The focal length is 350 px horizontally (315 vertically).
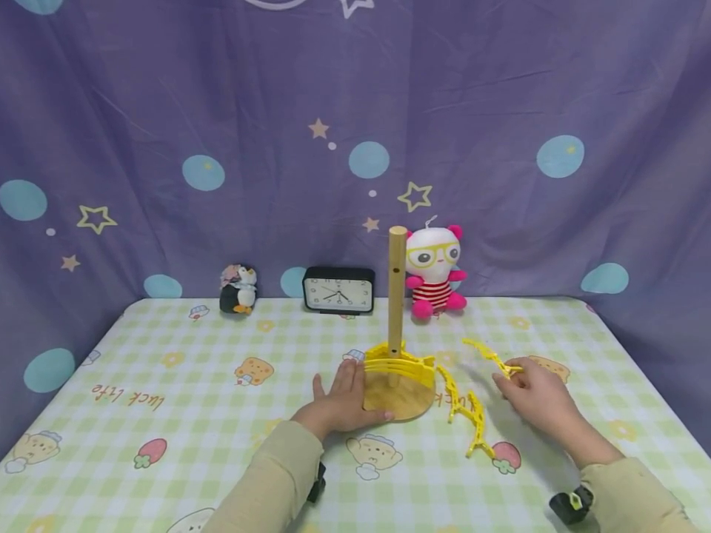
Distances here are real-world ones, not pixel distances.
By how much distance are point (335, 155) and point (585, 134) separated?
39.4cm

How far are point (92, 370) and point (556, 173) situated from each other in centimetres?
90.2

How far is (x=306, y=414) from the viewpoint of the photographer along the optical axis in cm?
46.2

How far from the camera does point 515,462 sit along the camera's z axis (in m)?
0.492

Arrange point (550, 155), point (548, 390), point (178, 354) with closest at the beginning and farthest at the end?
1. point (548, 390)
2. point (550, 155)
3. point (178, 354)

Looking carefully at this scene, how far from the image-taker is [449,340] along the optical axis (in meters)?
0.675

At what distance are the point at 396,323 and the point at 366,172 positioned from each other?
32.3 centimetres

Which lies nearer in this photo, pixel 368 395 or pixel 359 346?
pixel 368 395

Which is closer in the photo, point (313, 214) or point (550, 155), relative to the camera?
point (550, 155)

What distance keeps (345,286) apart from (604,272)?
492 mm

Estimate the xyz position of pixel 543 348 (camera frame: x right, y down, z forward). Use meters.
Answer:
(0.343, 0.166, 0.659)

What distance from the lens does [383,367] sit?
549mm

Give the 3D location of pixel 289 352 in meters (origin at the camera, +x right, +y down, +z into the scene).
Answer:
(-0.123, 0.179, 0.658)

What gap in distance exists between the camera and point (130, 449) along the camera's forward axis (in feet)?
1.675

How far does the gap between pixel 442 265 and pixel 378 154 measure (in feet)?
0.841

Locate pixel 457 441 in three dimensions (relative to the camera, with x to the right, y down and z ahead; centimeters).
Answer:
(14.8, 28.2, 51.7)

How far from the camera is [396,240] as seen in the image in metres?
0.387

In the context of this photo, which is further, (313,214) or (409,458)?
(313,214)

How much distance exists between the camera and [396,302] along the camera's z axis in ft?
1.478

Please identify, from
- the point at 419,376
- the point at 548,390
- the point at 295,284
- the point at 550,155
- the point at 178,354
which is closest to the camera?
the point at 548,390

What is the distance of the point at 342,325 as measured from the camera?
715mm

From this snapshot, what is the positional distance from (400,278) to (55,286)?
2.033ft

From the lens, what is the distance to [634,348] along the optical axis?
2.084 ft
